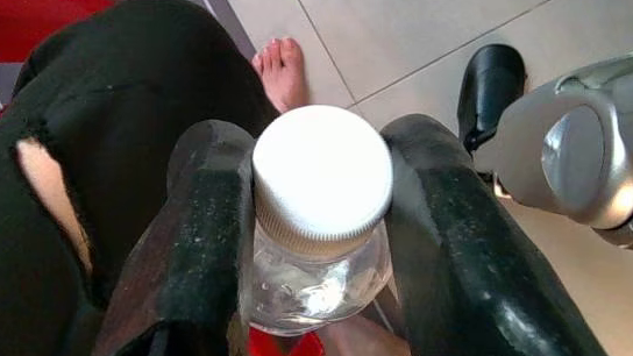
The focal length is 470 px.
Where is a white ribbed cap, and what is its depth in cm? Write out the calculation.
Position in the image: (321, 162)
Edges: (322, 106), (322, 256)
Span in the image = 256 − 106 = 150 px
True span ≈ 2.9 cm
Depth = focal length × true span ÷ span in the image = 470 × 2.9 ÷ 150 = 9.1 cm
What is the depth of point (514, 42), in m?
0.599
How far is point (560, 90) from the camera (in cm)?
30.1
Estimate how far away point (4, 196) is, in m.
0.171
